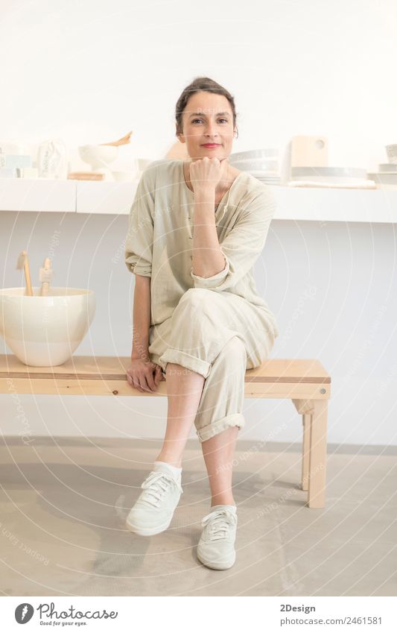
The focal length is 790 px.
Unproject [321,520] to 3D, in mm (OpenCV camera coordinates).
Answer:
(237, 394, 1532)

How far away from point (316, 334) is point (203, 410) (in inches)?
29.7

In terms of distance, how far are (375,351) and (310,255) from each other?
31 centimetres

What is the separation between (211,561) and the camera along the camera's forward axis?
1.31m

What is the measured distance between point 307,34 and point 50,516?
4.24 feet

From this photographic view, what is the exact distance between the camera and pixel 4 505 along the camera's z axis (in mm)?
1578

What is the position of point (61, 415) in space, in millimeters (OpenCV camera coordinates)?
(-363, 262, 2100)

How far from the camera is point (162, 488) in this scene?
1.33m

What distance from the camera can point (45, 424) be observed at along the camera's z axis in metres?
2.10

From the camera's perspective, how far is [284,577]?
50.7 inches

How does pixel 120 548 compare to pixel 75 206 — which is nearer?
pixel 120 548

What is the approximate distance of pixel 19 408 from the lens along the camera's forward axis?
2.09m

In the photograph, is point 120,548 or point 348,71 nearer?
point 120,548

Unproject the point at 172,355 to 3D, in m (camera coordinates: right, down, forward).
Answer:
(-0.05, 0.07, 1.39)

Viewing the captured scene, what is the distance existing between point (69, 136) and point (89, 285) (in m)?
0.38

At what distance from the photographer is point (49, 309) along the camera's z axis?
158cm

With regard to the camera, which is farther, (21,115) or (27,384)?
(21,115)

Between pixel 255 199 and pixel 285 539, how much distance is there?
65cm

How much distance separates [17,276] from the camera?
6.69ft

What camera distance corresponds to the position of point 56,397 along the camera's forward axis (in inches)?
82.7

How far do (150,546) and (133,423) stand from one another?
0.72 metres
